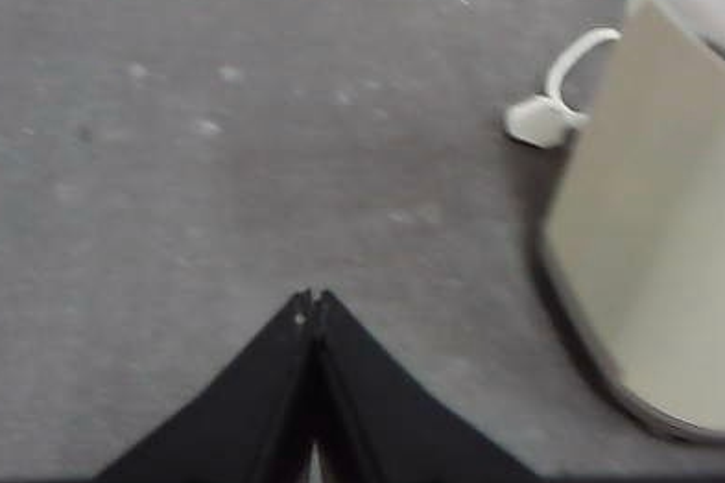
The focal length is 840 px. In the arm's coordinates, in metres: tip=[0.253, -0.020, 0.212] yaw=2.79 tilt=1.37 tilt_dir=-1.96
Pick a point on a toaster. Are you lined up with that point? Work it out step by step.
Toaster: pixel (722, 223)
Where the gripper would land, going straight down: below the image
Gap right in the image: about 0.162 m
Gap up in the image: about 0.159 m
Image right, in the arm's axes = (cos(yaw), sin(yaw)) = (cos(2.79), sin(2.79)) = (-0.939, 0.344)
Image up, in the arm's axes = (-sin(yaw), cos(yaw)) = (-0.344, -0.939)
Move = gap right * image right + gap up * image up = 0.162 * (-0.939, 0.344) + 0.159 * (-0.344, -0.939) = (-0.207, -0.094) m
New position = tip + move = (0.253, -0.020) + (-0.207, -0.094) = (0.046, -0.114) m
Distance to move = sqrt((-0.207)^2 + (-0.094)^2) = 0.227 m
Lined up (within 0.02 m)? 0.227 >= 0.02, so no
